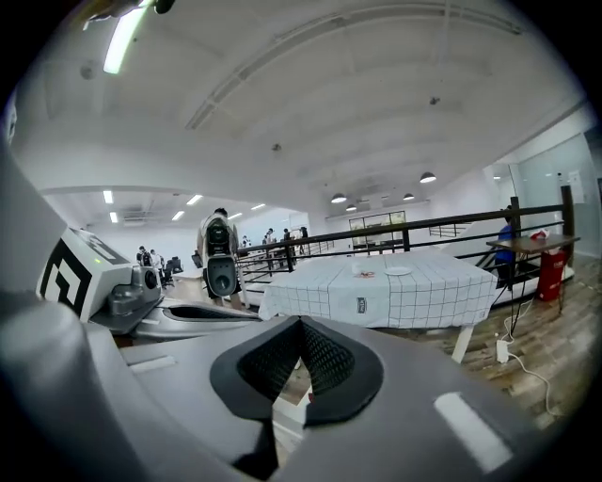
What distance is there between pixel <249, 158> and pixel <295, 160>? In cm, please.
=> approximately 141.3 cm
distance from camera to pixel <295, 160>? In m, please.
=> approximately 3.824 m
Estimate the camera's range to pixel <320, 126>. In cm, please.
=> approximately 268.6 cm
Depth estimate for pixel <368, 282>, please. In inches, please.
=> approximately 25.3 in
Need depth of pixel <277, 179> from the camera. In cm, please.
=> approximately 385.4 cm
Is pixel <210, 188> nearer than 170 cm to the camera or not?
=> no
